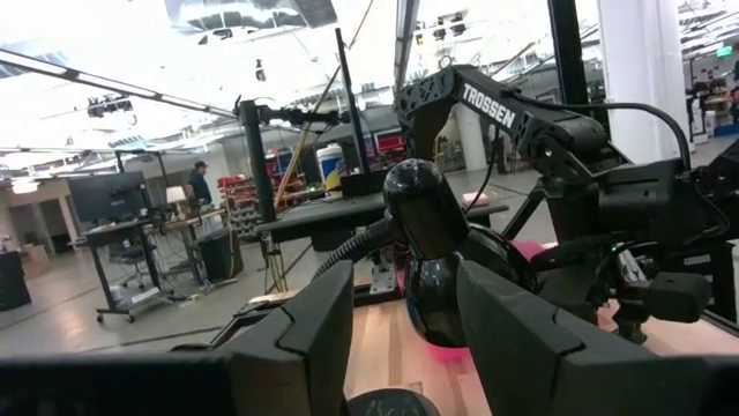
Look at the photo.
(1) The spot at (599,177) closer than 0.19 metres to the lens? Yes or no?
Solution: No.
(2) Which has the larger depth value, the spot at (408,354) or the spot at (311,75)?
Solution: The spot at (311,75).
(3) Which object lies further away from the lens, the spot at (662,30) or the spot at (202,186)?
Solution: The spot at (202,186).
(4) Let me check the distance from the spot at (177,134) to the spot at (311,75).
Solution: 1.88 metres.
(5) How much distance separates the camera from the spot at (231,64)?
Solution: 4.49 metres.
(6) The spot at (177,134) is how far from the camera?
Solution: 4.77 metres.
